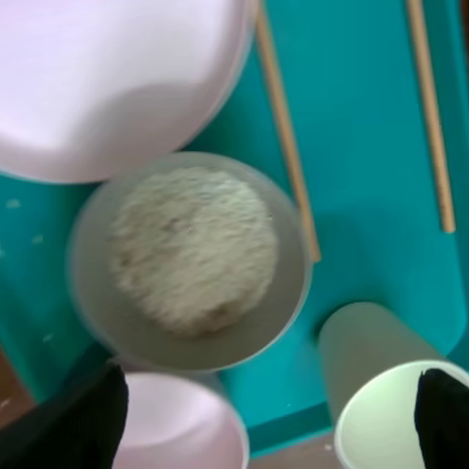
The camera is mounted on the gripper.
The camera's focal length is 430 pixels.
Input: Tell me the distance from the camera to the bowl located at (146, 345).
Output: 0.245 m
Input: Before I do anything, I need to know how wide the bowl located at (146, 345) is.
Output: 0.132 m
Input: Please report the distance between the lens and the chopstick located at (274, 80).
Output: 0.232 m
